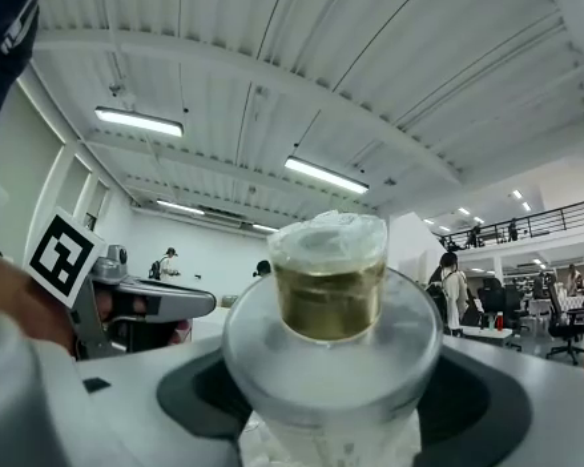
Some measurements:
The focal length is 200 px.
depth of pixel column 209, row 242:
5.568 m
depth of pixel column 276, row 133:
2.351 m
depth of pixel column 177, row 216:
5.451 m
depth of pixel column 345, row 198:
3.790 m
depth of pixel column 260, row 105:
1.955 m
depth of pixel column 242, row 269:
5.642 m
